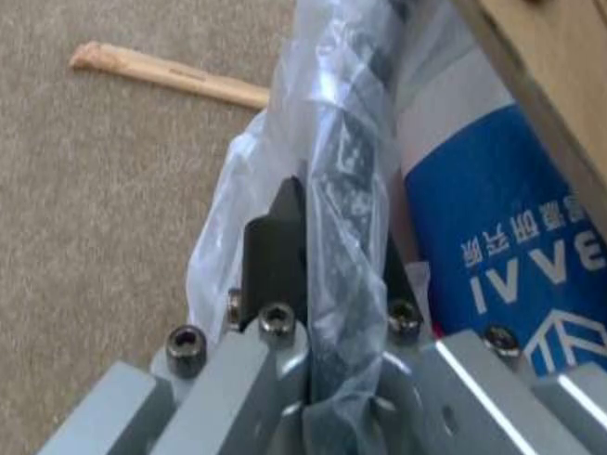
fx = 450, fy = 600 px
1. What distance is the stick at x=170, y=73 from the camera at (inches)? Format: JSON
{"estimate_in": 17.1}
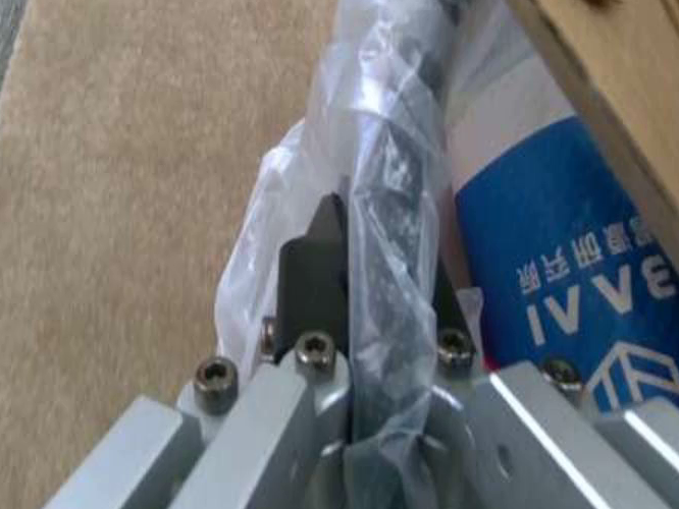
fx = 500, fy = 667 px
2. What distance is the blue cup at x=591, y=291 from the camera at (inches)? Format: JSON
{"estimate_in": 5.1}
